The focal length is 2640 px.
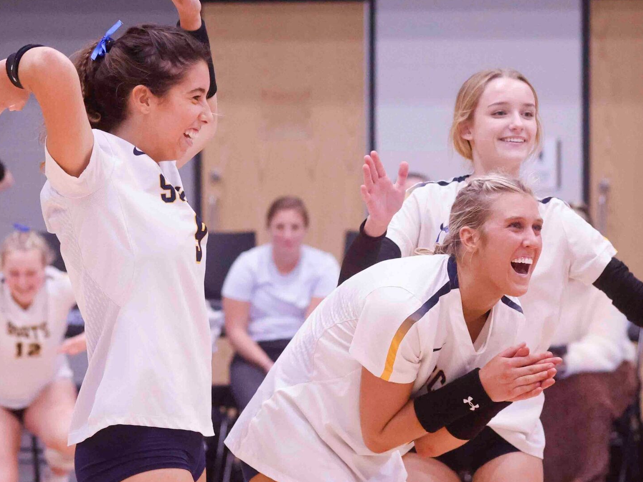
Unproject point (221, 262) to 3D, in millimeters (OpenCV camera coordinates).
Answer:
(-581, 128, 15311)

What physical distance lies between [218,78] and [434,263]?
14.2 m

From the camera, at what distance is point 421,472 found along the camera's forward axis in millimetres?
5767

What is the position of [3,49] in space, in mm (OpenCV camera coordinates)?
(-2348, -1414, 19420)

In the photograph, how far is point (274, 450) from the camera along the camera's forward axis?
513cm

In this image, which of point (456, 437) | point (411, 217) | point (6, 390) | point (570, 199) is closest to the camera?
point (456, 437)

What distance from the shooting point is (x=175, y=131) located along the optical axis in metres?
4.61

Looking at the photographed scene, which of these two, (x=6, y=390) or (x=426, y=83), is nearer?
(x=6, y=390)

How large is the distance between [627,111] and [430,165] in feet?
4.67

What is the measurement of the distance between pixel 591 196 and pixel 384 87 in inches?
65.7

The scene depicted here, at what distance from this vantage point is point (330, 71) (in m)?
19.0

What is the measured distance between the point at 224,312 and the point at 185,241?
31.3 ft

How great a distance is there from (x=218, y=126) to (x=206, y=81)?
15051 millimetres

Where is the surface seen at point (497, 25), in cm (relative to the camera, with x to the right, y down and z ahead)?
(124, -152, 1866)

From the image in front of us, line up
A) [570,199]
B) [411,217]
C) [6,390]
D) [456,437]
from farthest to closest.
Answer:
[570,199] > [6,390] > [411,217] > [456,437]

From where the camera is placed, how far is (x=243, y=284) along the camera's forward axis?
1381 centimetres

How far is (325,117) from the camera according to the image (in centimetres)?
1897

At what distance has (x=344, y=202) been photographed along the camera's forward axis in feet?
62.1

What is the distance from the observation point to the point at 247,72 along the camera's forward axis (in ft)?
62.5

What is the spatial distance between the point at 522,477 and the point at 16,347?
672cm

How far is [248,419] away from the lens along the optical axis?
5291 mm

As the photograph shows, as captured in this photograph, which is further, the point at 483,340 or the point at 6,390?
the point at 6,390

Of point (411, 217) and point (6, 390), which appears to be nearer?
point (411, 217)
